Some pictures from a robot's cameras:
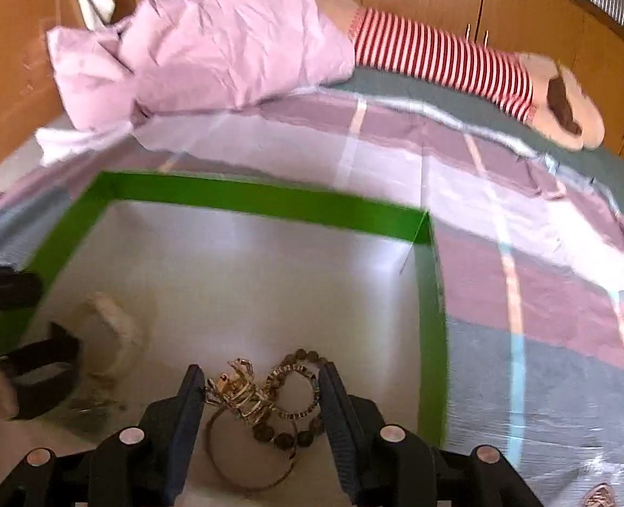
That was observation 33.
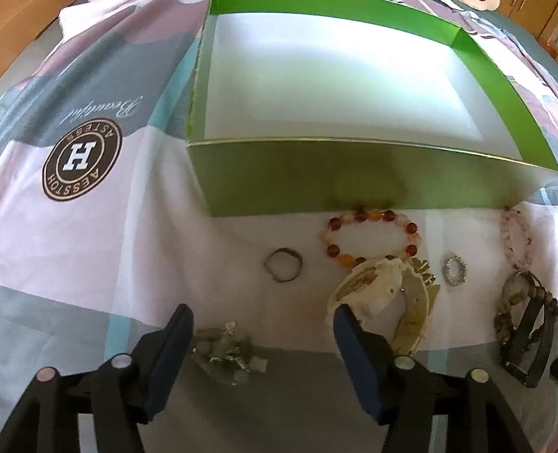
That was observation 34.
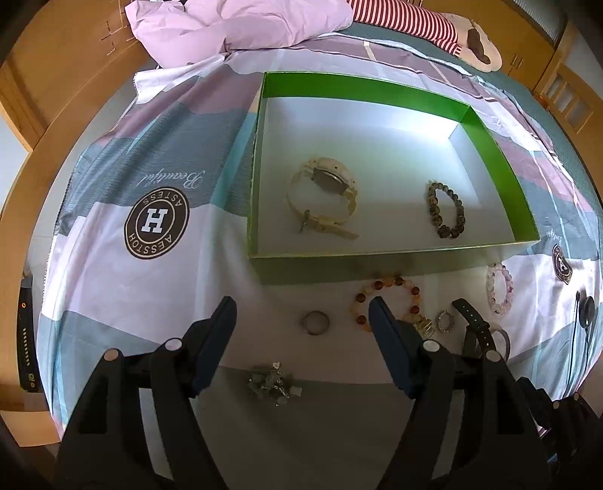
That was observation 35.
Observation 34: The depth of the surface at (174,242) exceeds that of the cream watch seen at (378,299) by 4.3 centimeters.
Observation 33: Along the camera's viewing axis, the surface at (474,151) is 48.2 centimeters out.
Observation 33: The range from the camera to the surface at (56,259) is 19.6 centimeters.
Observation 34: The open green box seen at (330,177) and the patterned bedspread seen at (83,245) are 15.9 centimeters apart.
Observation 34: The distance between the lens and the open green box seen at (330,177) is 13.1 centimeters.
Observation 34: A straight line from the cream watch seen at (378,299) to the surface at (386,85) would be 21.3 centimeters long.
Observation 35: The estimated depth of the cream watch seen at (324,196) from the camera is 21.7 centimeters.
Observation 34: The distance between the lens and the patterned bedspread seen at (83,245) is 14.9 centimeters.
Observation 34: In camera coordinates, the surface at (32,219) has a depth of 15.0 centimeters.
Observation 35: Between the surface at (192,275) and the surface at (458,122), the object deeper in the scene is the surface at (458,122).
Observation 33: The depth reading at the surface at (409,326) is 22.7 centimeters.
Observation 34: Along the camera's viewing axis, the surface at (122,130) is 18.5 centimeters out.
